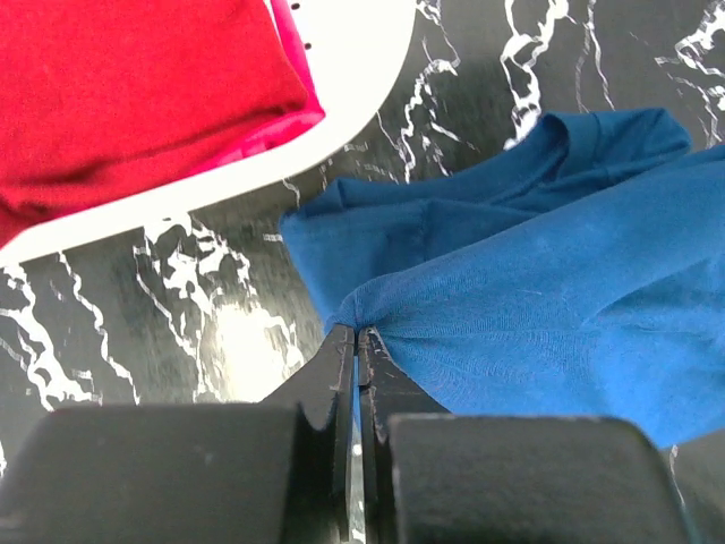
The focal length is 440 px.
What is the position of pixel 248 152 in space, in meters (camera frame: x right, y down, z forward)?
(-0.051, -0.054, 0.193)

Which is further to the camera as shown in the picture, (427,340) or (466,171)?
(466,171)

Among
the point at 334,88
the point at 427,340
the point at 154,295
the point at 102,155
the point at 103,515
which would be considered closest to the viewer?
the point at 103,515

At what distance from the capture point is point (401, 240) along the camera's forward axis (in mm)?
245

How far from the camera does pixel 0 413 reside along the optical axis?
0.886 ft

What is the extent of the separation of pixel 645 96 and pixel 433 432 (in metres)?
0.298

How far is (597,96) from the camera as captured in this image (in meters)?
0.255

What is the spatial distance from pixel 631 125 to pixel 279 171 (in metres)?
0.204

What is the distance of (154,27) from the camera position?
0.632 ft

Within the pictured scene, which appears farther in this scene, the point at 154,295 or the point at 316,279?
the point at 154,295

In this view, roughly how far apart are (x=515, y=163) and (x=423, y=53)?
3.21 inches

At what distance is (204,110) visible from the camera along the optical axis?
19.1 centimetres

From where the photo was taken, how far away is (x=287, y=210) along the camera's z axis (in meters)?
0.258

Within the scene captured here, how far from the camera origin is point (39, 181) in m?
0.180

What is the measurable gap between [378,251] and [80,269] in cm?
17.7

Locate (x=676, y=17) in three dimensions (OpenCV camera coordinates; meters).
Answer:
(0.179, -0.148, 0.250)

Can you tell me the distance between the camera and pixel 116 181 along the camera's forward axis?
0.598 feet

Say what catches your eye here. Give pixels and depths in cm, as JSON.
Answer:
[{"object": "cloth", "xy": [534, 306], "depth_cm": 17.2}]
